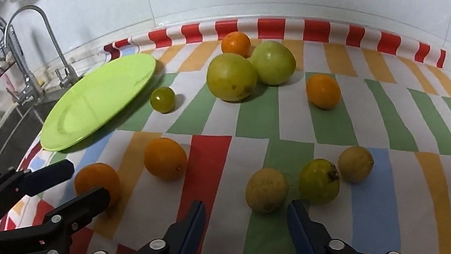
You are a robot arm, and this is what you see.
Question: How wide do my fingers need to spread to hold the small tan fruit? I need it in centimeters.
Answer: 2.5 cm

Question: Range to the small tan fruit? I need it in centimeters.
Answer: 11.9 cm

